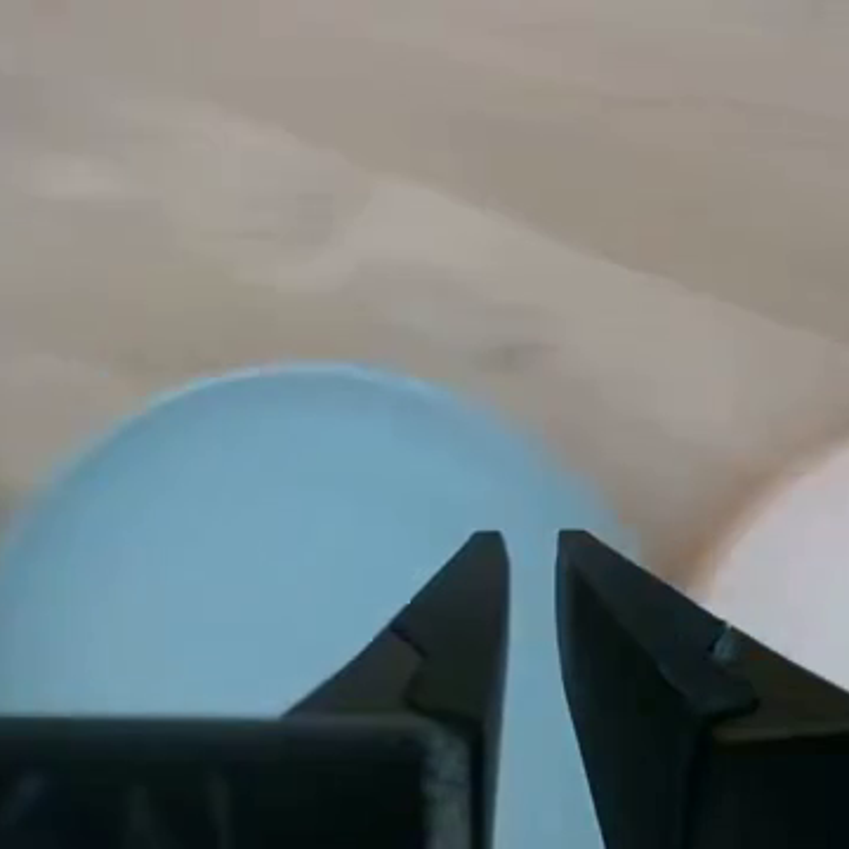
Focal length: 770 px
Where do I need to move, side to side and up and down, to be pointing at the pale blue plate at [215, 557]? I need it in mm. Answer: 79 mm left / 58 mm down.
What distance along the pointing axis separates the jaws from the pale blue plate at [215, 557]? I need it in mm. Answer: About 99 mm.
